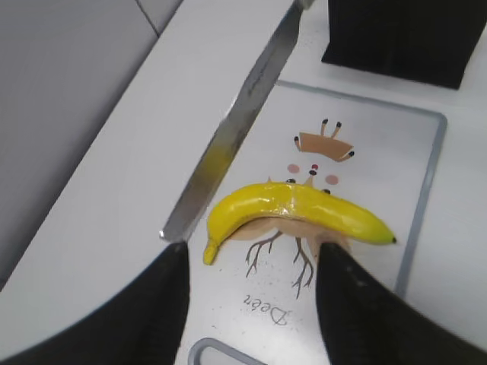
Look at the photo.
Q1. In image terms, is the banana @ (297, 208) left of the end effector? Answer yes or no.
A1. No.

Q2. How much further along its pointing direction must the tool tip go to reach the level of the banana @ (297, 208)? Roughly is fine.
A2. Approx. 9 inches.

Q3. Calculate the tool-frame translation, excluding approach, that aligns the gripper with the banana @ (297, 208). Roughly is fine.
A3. Right by 2 inches / down by 3 inches.

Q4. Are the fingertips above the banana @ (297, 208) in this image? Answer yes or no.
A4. No.

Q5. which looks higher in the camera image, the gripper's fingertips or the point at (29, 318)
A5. The gripper's fingertips.

